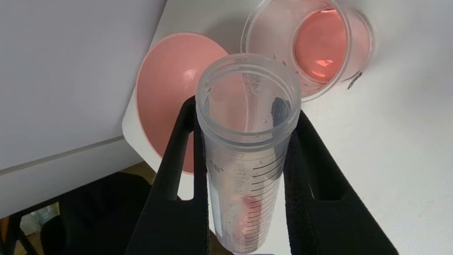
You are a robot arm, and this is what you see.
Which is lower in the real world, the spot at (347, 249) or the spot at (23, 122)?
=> The spot at (23, 122)
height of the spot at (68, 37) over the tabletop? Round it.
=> 13 cm
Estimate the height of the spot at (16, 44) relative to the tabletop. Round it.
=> 18 cm
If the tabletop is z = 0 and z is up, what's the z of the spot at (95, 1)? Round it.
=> 11 cm
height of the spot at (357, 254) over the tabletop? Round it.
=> 26 cm
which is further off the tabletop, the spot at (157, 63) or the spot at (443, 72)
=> The spot at (157, 63)
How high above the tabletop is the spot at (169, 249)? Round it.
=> 28 cm
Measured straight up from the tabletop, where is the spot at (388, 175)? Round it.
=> 0 cm
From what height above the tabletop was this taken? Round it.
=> 32 cm
